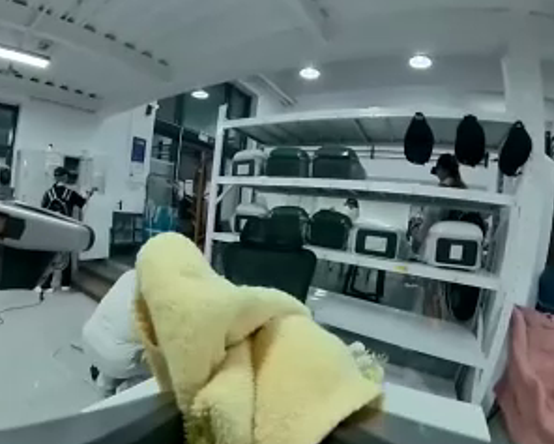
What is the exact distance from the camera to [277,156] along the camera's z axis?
2005 millimetres

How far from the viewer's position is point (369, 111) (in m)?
1.583

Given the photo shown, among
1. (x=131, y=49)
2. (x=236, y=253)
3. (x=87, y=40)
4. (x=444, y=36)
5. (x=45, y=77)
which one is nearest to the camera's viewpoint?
(x=236, y=253)

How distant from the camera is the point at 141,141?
5.047m

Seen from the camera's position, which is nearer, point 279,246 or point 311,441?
point 311,441

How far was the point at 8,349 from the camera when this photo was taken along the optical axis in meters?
1.517

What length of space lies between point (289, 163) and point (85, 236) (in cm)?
180.6

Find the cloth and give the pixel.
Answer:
(246, 399)

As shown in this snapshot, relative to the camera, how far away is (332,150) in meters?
1.827

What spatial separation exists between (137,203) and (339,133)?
14.205ft

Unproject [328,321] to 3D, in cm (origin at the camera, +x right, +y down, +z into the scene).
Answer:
(32.8, 61.1, 167.5)

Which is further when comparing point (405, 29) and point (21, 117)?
point (21, 117)

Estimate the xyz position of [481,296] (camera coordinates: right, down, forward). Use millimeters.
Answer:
(1450, 489, 1727)

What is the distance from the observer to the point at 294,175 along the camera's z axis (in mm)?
1932

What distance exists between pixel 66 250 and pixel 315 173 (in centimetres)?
175.9

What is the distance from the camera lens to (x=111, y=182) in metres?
4.473

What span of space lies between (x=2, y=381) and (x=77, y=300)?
5.512ft

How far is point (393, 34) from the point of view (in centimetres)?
206.9
